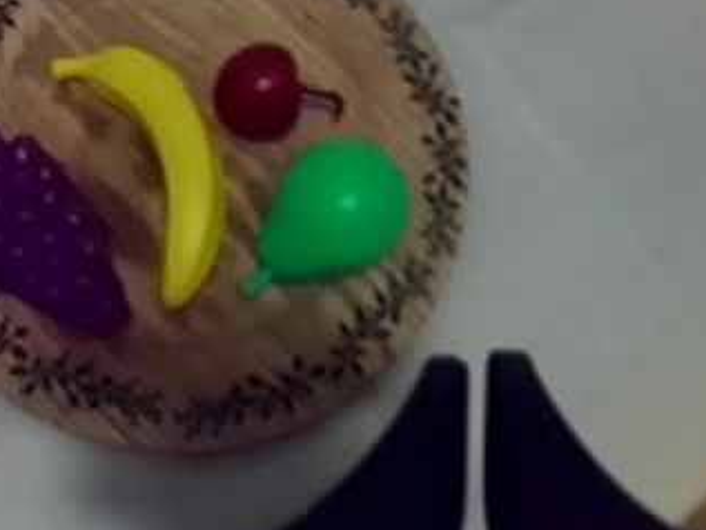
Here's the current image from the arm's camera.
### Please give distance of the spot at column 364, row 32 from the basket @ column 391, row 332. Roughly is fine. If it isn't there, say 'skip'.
skip

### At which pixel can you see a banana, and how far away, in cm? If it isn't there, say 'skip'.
column 172, row 170, 40 cm

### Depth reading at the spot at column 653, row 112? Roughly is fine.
Looking through the camera, the spot at column 653, row 112 is about 50 cm away.

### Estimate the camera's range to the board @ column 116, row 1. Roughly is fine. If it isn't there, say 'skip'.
Looking through the camera, the board @ column 116, row 1 is about 45 cm away.

